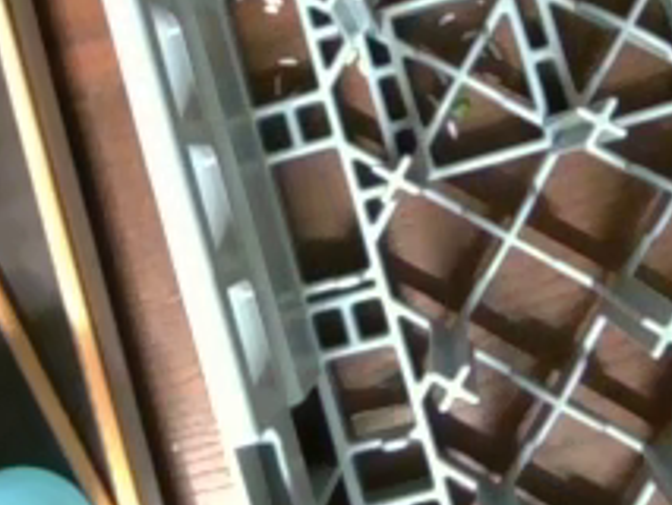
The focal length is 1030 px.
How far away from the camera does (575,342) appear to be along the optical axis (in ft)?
1.14

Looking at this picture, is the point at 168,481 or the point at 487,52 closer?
the point at 487,52

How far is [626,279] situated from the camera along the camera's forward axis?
0.33 m

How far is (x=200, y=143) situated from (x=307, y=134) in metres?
0.07

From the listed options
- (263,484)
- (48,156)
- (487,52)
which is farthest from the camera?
(48,156)

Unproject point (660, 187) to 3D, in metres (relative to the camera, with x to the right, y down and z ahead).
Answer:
(0.098, -0.021, 0.320)

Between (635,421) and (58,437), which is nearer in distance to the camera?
(635,421)

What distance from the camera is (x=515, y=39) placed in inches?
12.88

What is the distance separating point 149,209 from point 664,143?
173 mm

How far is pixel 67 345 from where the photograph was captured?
14.33 inches

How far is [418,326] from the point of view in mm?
347

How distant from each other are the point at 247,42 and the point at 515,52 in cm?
9.1

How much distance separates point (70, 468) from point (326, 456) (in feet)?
0.31

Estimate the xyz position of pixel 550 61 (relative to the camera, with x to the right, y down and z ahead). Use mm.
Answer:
(68, -62, 329)

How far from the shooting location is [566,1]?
1.062 feet

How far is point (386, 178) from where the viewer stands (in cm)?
33.6

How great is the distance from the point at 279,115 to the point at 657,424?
156 mm

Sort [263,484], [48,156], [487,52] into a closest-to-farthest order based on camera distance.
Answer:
1. [263,484]
2. [487,52]
3. [48,156]

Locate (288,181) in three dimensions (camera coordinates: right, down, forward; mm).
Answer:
(-16, -25, 347)

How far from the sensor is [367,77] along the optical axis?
13.21 inches

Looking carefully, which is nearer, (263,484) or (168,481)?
(263,484)

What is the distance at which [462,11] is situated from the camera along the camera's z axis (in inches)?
13.13

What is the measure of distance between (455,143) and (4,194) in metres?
0.16
